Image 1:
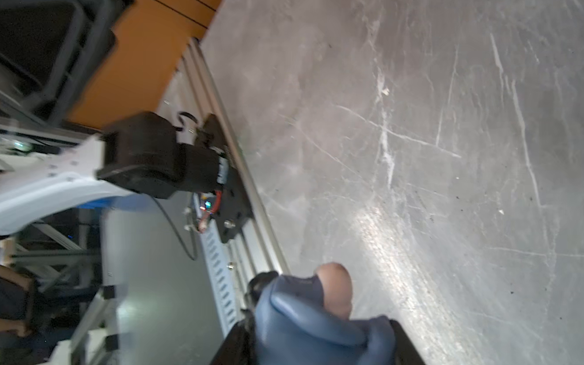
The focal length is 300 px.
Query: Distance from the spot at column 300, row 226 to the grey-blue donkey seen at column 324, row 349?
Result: 253 mm
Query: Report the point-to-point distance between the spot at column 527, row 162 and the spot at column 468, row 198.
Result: 44 mm
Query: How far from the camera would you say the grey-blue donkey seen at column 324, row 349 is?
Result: 78 mm
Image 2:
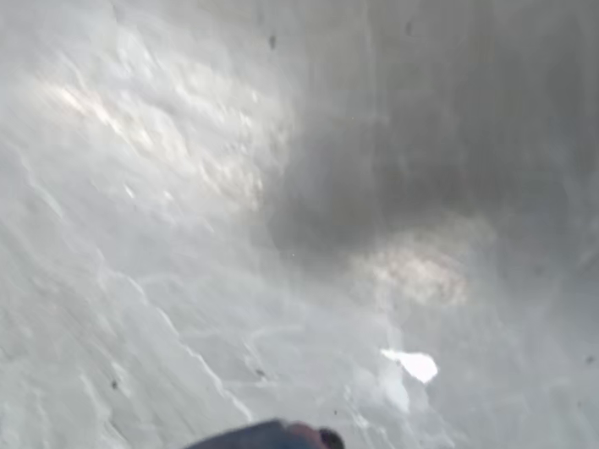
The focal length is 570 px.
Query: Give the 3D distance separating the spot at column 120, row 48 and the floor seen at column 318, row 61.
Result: 43 mm
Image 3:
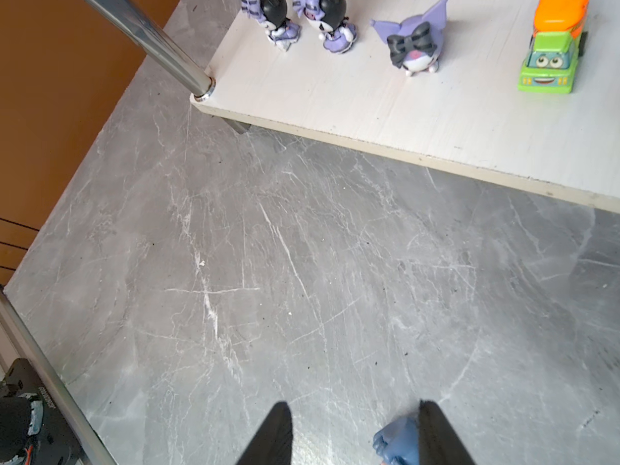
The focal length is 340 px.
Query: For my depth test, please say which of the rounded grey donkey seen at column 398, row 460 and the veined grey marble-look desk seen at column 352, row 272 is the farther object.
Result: the veined grey marble-look desk
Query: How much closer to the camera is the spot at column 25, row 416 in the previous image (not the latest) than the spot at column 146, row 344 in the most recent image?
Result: 231 mm
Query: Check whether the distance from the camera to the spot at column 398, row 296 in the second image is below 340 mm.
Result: yes
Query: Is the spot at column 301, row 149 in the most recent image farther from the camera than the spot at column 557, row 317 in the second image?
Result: yes
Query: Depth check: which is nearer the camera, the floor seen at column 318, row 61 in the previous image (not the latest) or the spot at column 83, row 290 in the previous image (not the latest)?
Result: the floor seen at column 318, row 61 in the previous image (not the latest)
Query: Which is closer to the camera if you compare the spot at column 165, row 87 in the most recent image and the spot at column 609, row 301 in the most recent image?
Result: the spot at column 609, row 301 in the most recent image
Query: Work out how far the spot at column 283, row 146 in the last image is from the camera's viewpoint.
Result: 400 mm
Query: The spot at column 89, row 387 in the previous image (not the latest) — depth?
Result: 166 mm
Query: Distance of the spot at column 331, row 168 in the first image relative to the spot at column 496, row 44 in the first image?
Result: 173 mm
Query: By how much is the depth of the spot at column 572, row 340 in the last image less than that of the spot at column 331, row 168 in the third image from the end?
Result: 111 mm
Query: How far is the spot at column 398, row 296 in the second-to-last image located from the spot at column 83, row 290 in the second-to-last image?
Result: 83 mm
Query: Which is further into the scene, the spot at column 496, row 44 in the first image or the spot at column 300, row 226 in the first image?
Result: the spot at column 300, row 226 in the first image
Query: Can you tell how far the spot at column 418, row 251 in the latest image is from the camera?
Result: 272 mm
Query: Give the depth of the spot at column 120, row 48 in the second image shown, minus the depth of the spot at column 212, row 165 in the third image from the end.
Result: -310 mm
